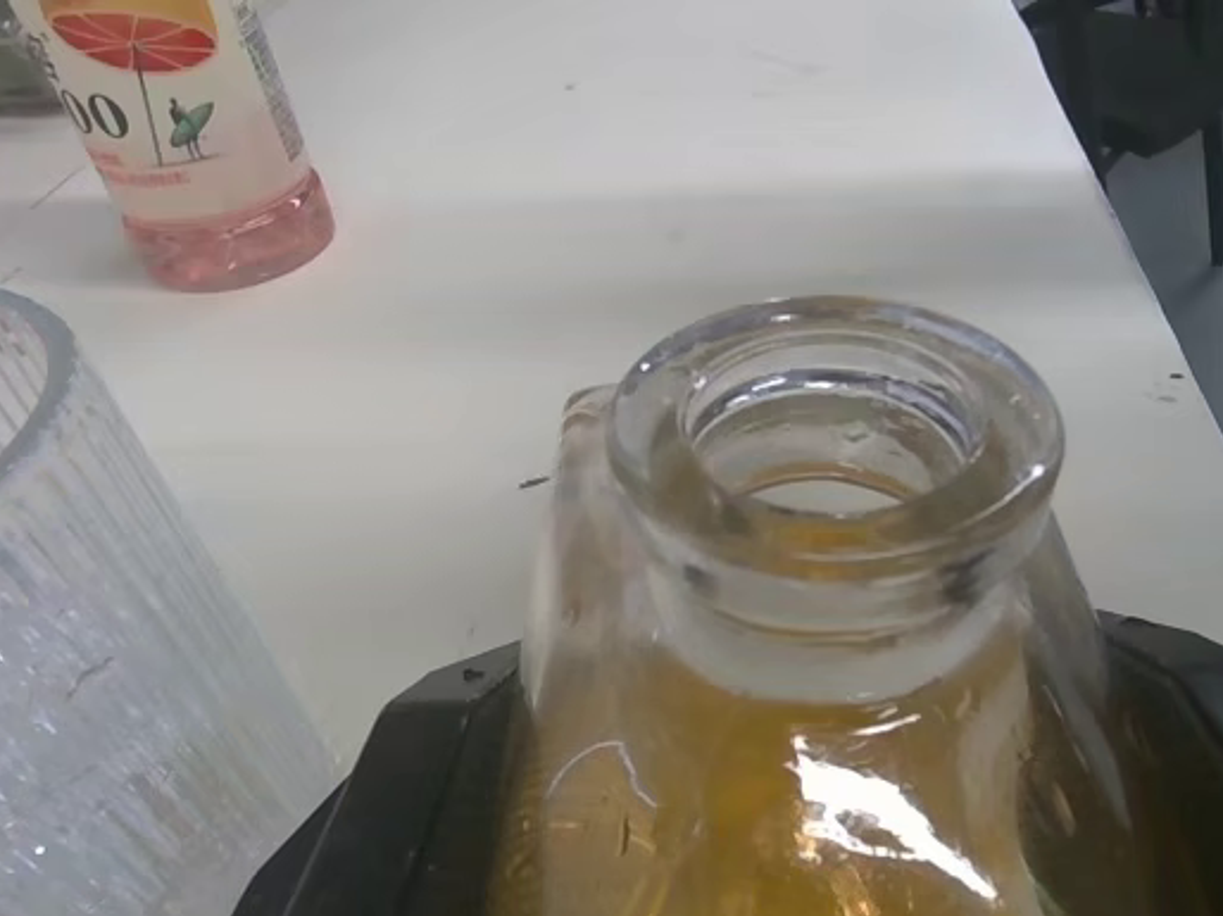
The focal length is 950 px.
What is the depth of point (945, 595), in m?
0.075
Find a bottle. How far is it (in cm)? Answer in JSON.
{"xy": [172, 93], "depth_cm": 25.5}
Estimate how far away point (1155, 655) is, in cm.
7.7
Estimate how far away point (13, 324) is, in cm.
10.9
